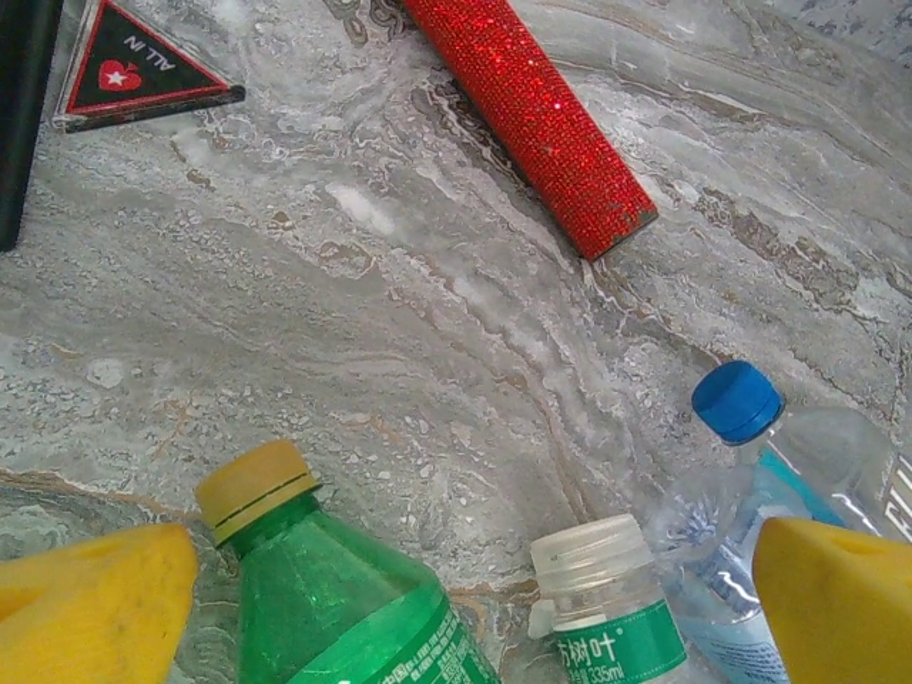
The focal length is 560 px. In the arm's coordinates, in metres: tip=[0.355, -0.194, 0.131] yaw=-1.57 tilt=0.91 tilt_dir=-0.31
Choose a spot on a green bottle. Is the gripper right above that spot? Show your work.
Green bottle: pixel (335, 600)
Where the gripper would land: (381, 563)
Gap right in the image ≈ -0.012 m
Gap up in the image ≈ -0.009 m
Image right, in the arm's axes = (cos(yaw), sin(yaw)) = (cos(-1.57), sin(-1.57)) = (0.001, -1.000)
Image up, in the arm's axes = (-sin(yaw), cos(yaw)) = (1.000, 0.001)
Move = gap right × image right + gap up × image up = -0.012 × (0.001, -1.000) + (-0.009) × (1.000, 0.001) = (-0.009, 0.012) m
Goal = tip + move = (0.355, -0.194) + (-0.009, 0.012) = (0.346, -0.182) m
Length of the move = √((-0.009)² + 0.012²) = 0.015 m
Lined up (within 0.02 m)? 0.015 < 0.02, so yes
